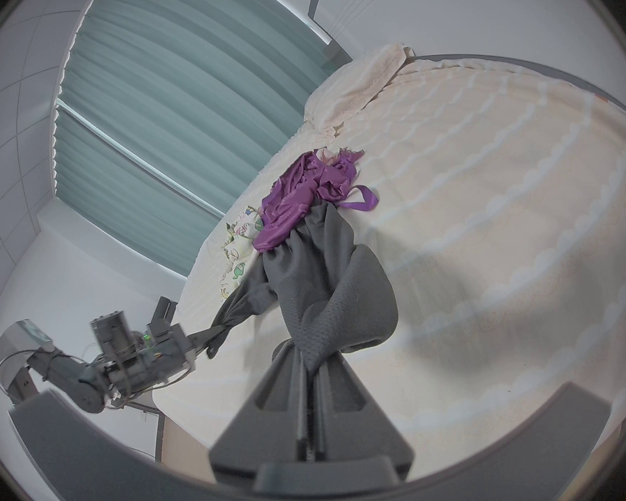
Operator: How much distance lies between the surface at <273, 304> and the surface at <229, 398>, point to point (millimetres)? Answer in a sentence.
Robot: The real-world distance between the surface at <273, 304> and the surface at <229, 398> is approximately 223 millimeters.
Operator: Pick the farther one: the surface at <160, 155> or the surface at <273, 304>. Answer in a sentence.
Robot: From the camera's viewpoint, the farther of the surface at <160, 155> and the surface at <273, 304> is the surface at <160, 155>.
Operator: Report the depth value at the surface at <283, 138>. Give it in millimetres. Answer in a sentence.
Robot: The estimated depth of the surface at <283, 138> from the camera is 1393 millimeters.
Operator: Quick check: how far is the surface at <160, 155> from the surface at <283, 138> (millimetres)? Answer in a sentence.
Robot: distance from the surface at <160, 155> to the surface at <283, 138> is roughly 1188 millimeters
